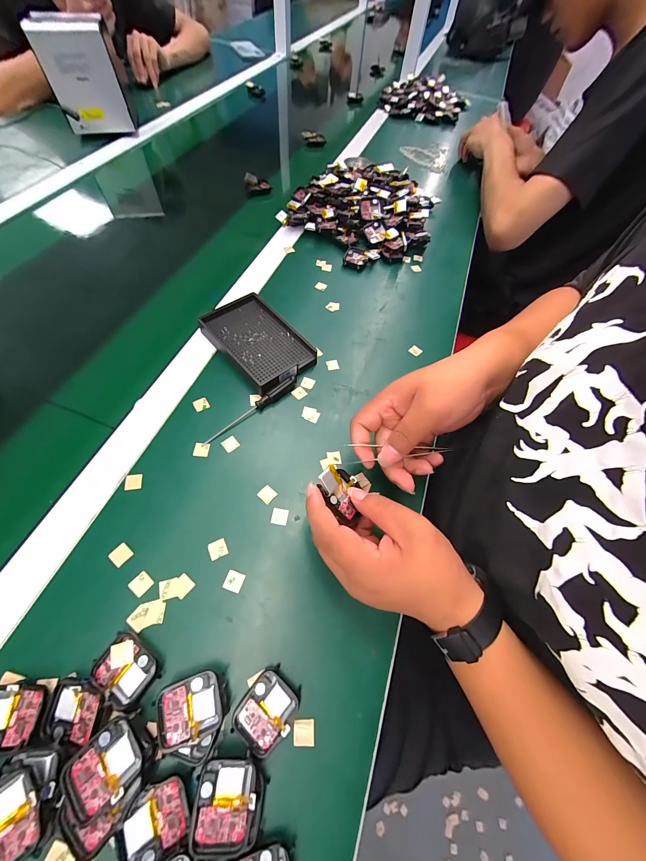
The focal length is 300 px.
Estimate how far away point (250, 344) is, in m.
0.383
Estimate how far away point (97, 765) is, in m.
0.190
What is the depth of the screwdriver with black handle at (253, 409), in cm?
34.8
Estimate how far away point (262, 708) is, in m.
0.223
